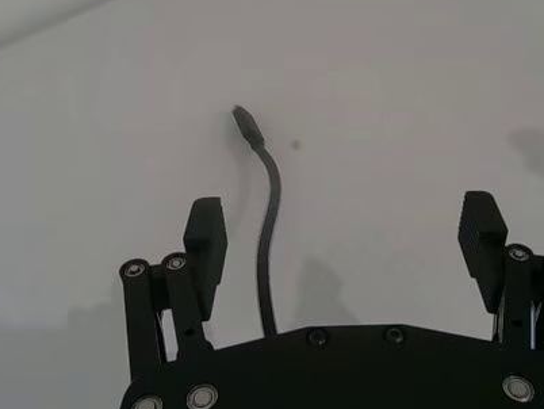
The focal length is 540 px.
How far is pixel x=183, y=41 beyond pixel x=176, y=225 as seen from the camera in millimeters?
roughly 72 millimetres

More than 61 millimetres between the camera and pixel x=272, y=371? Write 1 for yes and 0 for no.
1

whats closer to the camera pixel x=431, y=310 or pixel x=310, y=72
pixel x=431, y=310

